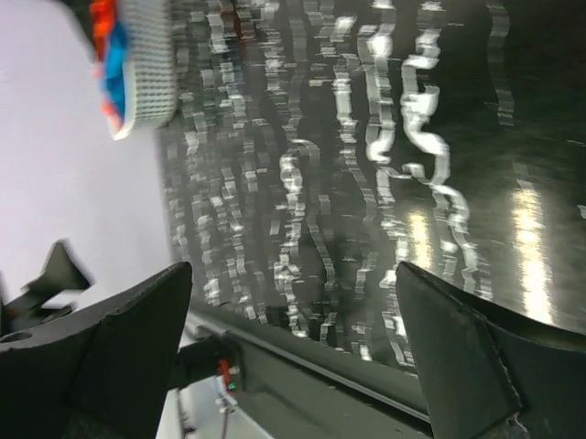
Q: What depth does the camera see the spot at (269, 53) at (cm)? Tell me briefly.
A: The distance from the camera to the spot at (269, 53) is 38.7 cm.
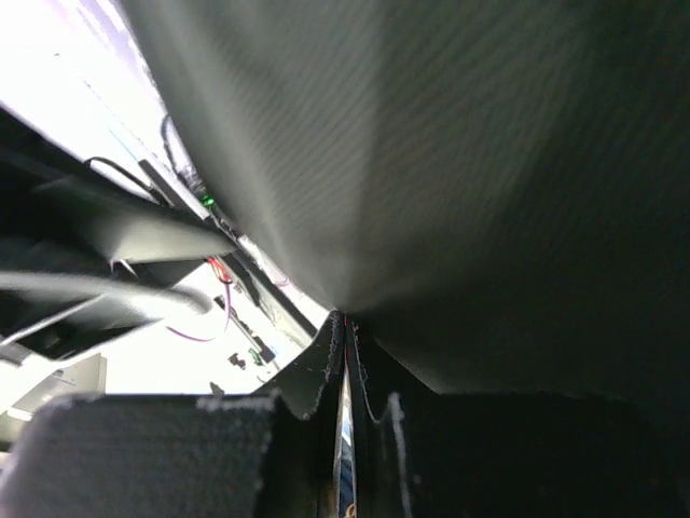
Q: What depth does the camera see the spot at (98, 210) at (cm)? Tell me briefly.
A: The distance from the camera to the spot at (98, 210) is 17.1 cm.
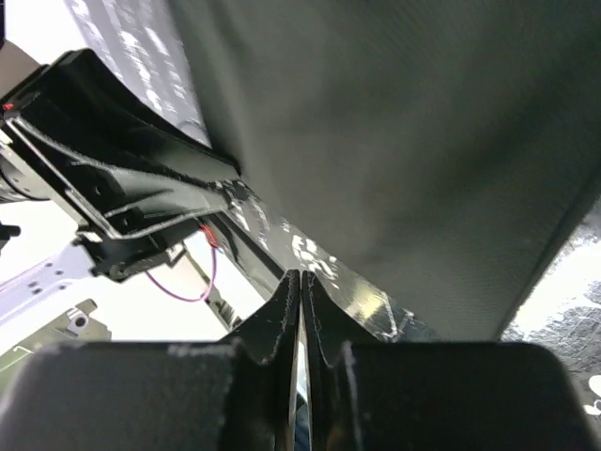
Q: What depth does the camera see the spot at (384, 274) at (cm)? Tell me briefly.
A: The distance from the camera to the spot at (384, 274) is 20.6 cm.
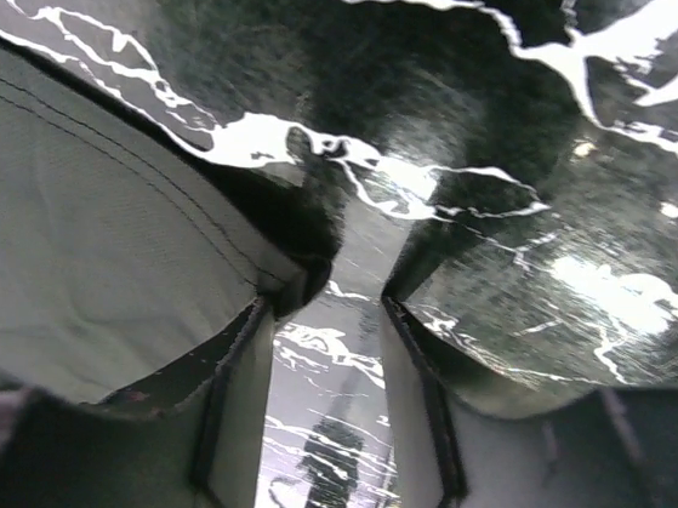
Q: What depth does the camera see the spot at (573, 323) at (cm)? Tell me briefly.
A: The distance from the camera to the spot at (573, 323) is 13.1 cm.
